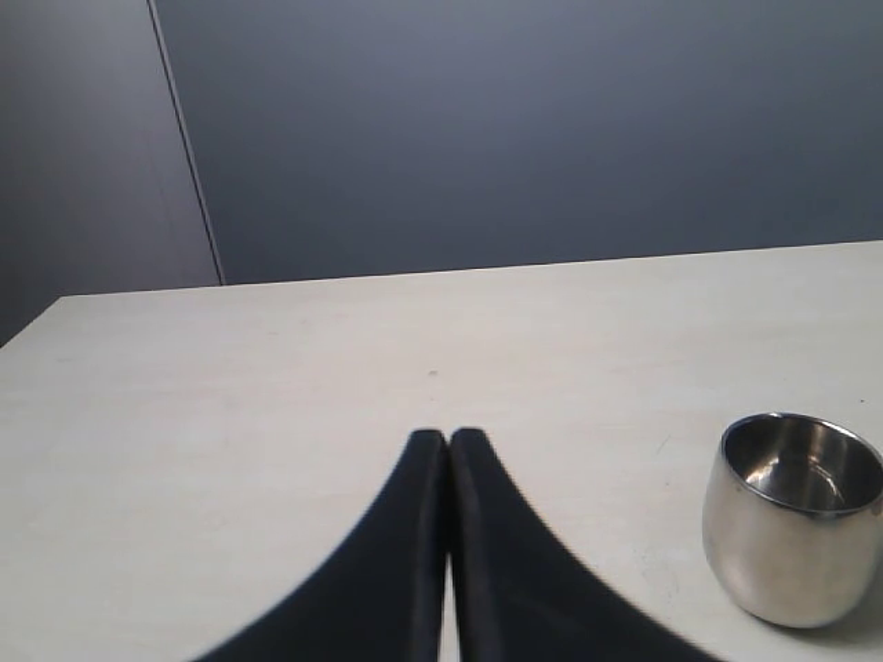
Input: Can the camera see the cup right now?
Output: yes
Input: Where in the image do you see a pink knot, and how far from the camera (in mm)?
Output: not in the image
